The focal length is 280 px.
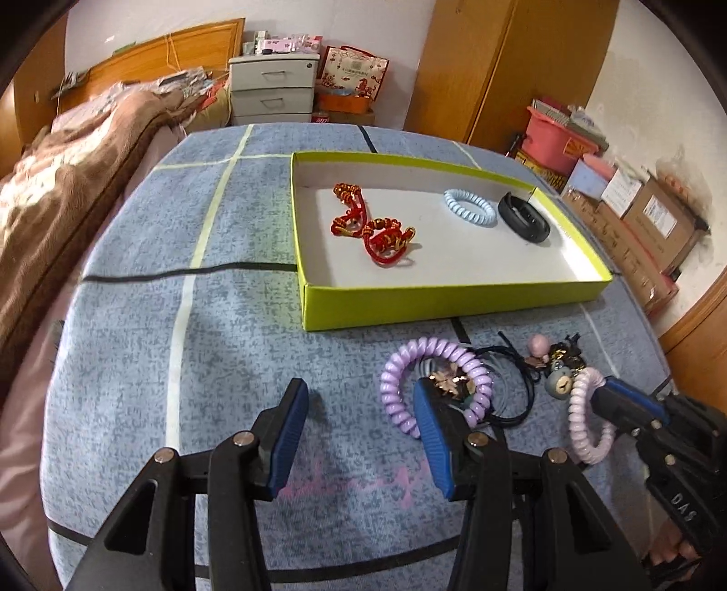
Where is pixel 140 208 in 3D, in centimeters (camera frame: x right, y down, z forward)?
(-19.2, -9.2, 17.7)

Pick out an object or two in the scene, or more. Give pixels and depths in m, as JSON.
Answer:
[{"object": "blue-grey bedspread", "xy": [136, 364], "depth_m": 0.108}]

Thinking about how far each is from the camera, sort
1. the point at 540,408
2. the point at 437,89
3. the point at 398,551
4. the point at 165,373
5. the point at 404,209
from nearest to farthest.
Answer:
the point at 398,551 → the point at 165,373 → the point at 540,408 → the point at 404,209 → the point at 437,89

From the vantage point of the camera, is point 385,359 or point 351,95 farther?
point 351,95

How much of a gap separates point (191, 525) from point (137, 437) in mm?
66

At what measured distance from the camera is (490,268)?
0.195 meters

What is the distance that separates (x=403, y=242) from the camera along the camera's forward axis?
18.2 cm

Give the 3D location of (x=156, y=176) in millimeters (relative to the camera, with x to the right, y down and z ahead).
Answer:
(-212, -143, 209)

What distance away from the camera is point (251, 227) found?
17.9 cm

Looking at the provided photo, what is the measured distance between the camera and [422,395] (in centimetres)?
10.6

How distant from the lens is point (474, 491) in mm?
60

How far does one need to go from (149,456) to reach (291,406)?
7.6 cm

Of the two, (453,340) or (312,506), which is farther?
(453,340)

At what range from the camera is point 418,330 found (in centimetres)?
15.2

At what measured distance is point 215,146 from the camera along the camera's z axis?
0.258 metres

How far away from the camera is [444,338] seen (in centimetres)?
15.2

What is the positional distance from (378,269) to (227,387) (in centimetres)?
11.1

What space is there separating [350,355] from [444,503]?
0.279 ft
